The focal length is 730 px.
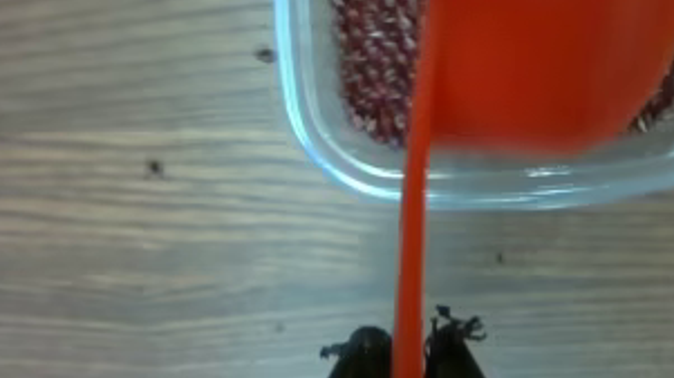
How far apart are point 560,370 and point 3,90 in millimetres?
283

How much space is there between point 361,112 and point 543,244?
0.104 m

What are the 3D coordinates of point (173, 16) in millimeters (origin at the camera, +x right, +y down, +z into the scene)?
(-71, -76, 325)

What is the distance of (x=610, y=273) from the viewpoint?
0.315 metres

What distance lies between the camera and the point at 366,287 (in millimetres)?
337

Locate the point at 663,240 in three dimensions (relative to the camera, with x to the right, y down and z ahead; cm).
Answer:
(14.3, 2.3, 30.7)

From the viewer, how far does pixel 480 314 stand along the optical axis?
1.081ft

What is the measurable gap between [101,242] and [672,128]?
0.255 m

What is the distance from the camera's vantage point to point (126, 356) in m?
0.366

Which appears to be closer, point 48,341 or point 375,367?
point 375,367

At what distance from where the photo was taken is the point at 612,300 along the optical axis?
0.317 meters

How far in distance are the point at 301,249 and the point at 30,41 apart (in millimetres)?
154

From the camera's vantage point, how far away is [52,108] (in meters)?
0.345

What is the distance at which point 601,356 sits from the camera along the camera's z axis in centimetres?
32.4

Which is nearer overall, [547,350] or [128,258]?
[547,350]

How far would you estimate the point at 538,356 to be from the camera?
0.329 m

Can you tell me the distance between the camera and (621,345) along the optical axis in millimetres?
321

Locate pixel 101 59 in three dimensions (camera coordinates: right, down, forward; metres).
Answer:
(-0.104, -0.059, 0.335)

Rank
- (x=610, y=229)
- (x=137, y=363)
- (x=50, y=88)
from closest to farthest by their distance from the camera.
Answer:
(x=610, y=229) → (x=50, y=88) → (x=137, y=363)

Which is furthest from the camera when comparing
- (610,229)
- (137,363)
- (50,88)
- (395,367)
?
(137,363)

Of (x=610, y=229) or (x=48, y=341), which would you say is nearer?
(x=610, y=229)

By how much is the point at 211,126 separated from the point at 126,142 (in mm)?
41
